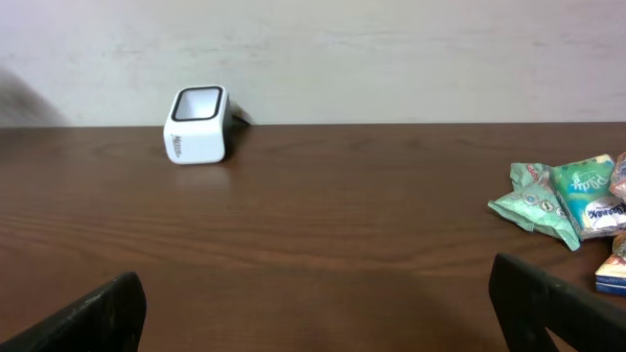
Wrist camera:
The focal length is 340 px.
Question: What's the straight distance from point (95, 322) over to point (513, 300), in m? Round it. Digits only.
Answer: 0.10

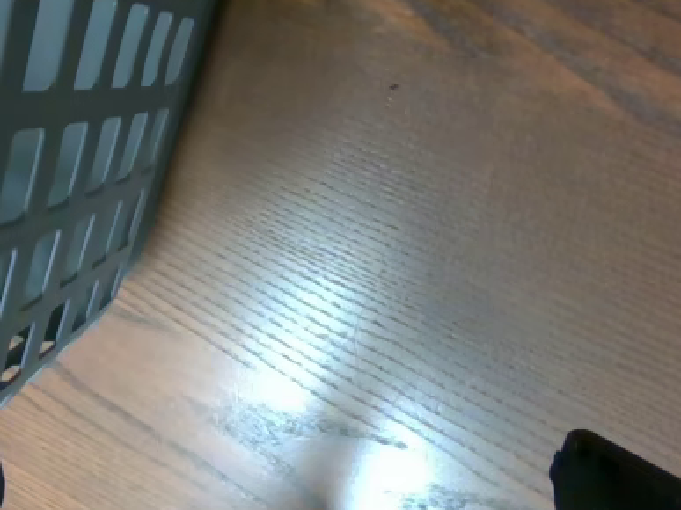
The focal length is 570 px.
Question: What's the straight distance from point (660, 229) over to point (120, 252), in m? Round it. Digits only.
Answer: 0.23

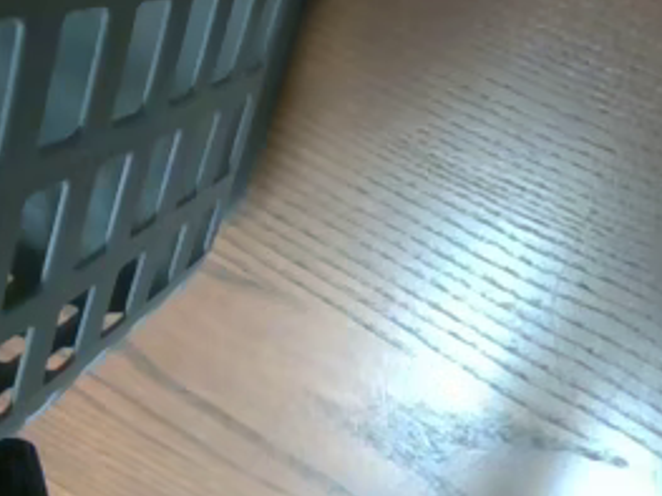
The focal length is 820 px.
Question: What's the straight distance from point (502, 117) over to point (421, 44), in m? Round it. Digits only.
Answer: 0.04

